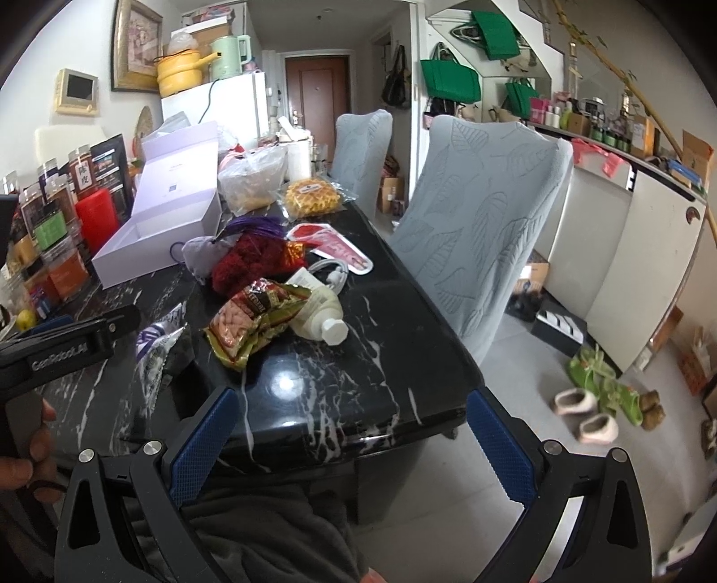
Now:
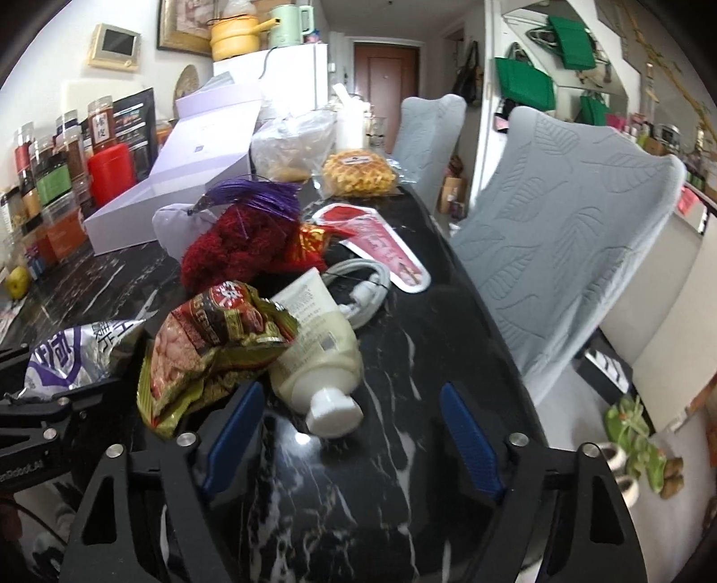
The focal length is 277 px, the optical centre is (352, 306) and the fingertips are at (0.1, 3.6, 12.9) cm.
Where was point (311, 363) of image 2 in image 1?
[316, 311]
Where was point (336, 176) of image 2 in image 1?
[297, 203]
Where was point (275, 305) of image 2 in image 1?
[292, 285]
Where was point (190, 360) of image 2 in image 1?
[248, 323]
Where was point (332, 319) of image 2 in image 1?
[322, 289]
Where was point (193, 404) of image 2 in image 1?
[254, 347]
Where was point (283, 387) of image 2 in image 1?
[303, 328]
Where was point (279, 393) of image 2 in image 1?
[300, 333]
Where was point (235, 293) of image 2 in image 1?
[268, 283]
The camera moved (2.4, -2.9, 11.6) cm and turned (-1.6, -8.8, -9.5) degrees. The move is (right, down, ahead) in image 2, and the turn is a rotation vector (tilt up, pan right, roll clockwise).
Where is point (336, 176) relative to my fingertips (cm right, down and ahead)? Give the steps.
Match in image 1: (297, 203)
Lens distortion: too large to triangulate
Depth ≈ 30.9 cm
Right of the camera ≈ -1.9 cm
Down from the camera ≈ -15.8 cm
Offset = (right, down, depth) − fingertips = (-1.9, -15.8, 30.9) − (0.1, 3.6, 12.9) = (-2.0, -19.4, 18.0) cm
Between the fingers? no
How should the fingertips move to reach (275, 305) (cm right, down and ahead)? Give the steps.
Match in image 1: (292, 285)
Lens distortion: small
Without the rotation = (292, 285) rotated by (1.6, 8.8, 9.5) degrees = (340, 272)
Disparity in x = 340 − 275 = 65 px
Pixels from centre = 340 − 352 = -12 px
Depth = (focal length × move right − pixels from centre × move ahead) ÷ disparity = (277 × 2.4 − (-12) × 11.6) ÷ 65 = (664.8 − (-139.2)) ÷ 65 = 804 ÷ 65 = 12.4 cm
Right of the camera = (x − centre x) × depth ÷ focal length = (275 − 352) × 12.4 ÷ 277 = -3.4 cm
Down from the camera = (y − centre y) × depth ÷ focal length = (305 − 306) × 12.4 ÷ 277 = 0.0 cm
Offset = (right, down, depth) − fingertips = (-3.4, 0.0, 12.4) − (0.1, 3.6, 12.9) = (-3.5, -3.6, -0.5) cm
Between the fingers? no
